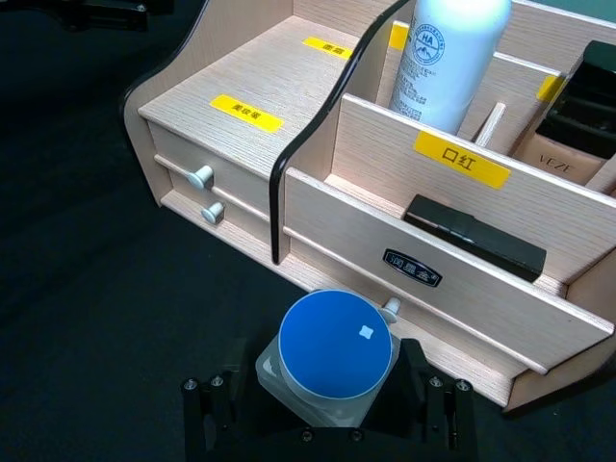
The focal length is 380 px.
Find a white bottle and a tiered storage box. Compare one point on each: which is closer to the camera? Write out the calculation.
White bottle: at (448, 58), depth: about 17.8 cm
Tiered storage box: at (242, 91), depth: about 24.9 cm
Compare the depths: 17.8 < 24.9
Closer to the camera: white bottle
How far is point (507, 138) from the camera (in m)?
0.24
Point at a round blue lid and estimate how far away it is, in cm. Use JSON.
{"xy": [334, 349], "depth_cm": 17.5}
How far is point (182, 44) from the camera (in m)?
0.24
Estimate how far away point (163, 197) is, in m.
0.29
